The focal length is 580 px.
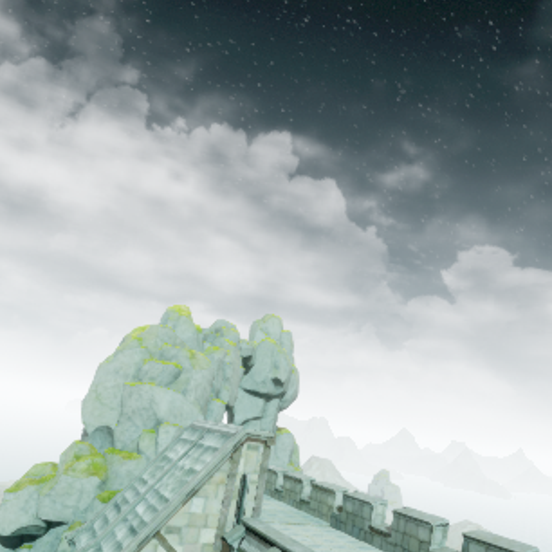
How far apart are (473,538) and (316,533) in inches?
295

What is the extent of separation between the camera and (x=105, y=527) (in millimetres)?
25184

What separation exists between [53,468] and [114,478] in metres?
4.29

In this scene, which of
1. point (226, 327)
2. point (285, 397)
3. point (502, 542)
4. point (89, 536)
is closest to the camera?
point (502, 542)

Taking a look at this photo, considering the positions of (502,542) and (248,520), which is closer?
(502,542)

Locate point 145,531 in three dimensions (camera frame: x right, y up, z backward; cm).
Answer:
(-449, -935, -2040)

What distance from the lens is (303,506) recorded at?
2514 cm

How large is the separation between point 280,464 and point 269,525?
39.8 meters

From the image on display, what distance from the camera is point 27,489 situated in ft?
113

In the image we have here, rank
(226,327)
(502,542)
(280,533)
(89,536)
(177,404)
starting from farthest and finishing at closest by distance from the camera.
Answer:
(226,327) > (177,404) > (89,536) > (280,533) > (502,542)

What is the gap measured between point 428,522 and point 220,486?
334 inches

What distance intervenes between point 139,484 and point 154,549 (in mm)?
6932

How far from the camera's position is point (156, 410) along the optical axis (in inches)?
1453

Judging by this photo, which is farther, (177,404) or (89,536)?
(177,404)

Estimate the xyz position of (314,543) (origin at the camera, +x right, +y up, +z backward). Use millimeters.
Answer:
(1351, -9289, -18512)

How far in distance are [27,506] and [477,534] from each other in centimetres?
2798

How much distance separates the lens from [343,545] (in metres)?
18.7

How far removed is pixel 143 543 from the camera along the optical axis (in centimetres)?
2029

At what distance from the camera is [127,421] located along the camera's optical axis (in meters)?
37.3

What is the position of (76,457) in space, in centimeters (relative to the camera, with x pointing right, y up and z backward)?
(-1150, -1138, -3532)

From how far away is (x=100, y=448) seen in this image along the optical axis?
38161mm

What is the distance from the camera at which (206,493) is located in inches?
848

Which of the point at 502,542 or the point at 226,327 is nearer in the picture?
the point at 502,542
